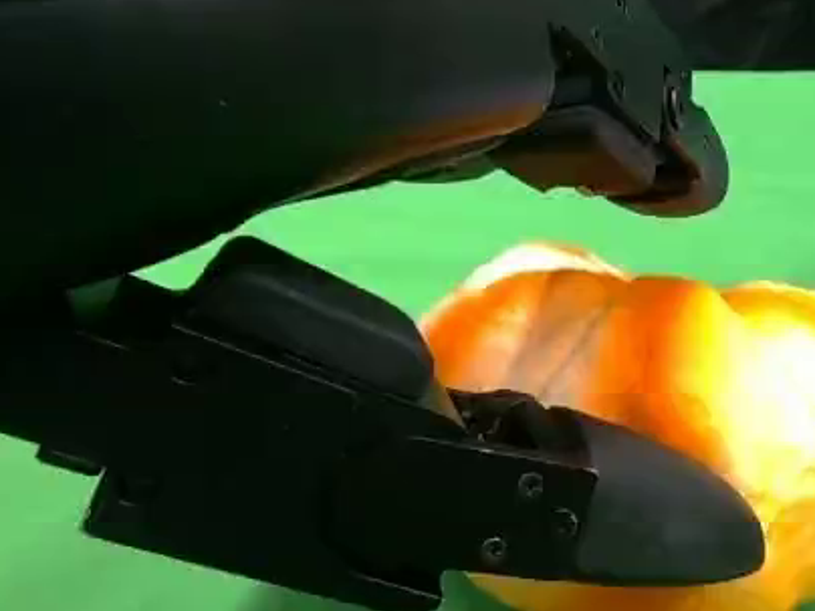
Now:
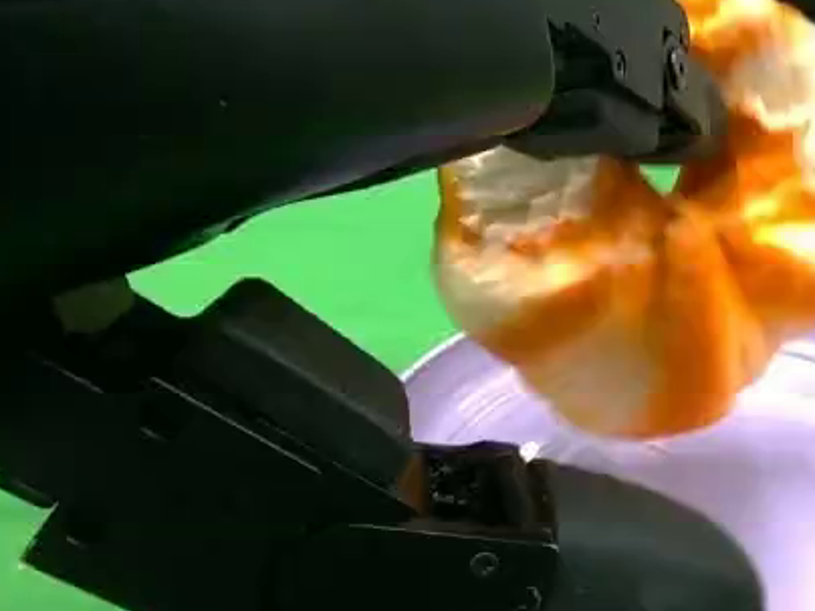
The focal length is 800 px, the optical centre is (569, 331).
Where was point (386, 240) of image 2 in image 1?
[796, 123]
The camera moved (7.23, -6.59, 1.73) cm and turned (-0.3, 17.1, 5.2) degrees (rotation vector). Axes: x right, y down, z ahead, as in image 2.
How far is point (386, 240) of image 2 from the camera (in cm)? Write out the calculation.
Match in image 1: (796, 123)
Lens distortion: small
With the camera's turn undone = (796, 123) rotated by (0.3, -17.1, -5.2) degrees = (533, 117)
Disparity in x = 533 - 386 = 147 px
Pixels from centre = 533 - 569 = -36 px
Depth = (focal length · move right - pixels from centre · move ahead) / disparity = (800 · 7.23 - (-36) · 1.73) / 147 = (5784 - (-62.28)) / 147 = 5846.28 / 147 = 39.8 cm
